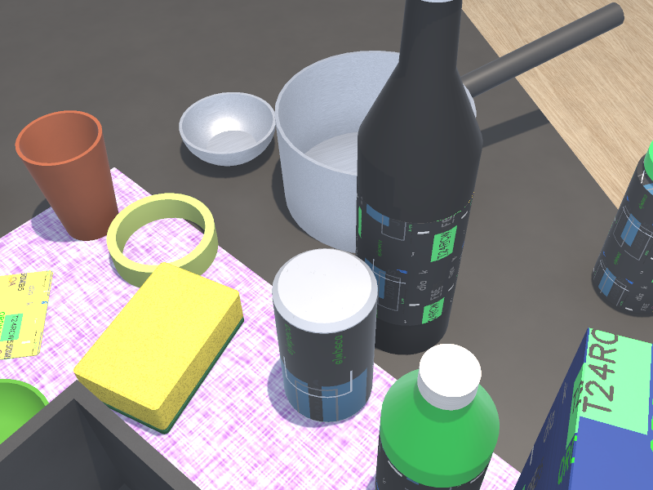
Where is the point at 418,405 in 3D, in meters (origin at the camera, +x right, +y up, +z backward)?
(0.047, -0.081, -0.354)

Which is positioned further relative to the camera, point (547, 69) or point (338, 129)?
point (547, 69)

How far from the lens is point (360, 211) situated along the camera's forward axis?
0.457 m

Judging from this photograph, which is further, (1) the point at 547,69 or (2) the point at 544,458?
(1) the point at 547,69

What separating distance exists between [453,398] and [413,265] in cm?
13.9

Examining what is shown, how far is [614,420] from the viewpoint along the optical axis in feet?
0.950

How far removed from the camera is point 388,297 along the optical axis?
491 mm

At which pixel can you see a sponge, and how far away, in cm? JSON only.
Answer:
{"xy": [162, 346], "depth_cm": 50.3}

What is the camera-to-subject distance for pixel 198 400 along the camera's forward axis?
1.697 feet

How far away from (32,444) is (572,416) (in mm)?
277

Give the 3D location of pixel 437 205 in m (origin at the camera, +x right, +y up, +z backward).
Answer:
(0.067, 0.024, -0.418)

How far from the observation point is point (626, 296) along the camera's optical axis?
548 mm

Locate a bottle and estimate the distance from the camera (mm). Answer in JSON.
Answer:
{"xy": [437, 425], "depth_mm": 350}

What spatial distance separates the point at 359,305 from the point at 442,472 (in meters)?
0.110

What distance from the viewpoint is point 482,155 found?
690mm

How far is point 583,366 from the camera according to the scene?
308 millimetres

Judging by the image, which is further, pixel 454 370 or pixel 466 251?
pixel 466 251

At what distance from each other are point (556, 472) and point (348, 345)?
0.154 m

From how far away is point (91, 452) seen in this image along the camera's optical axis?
42.5 centimetres
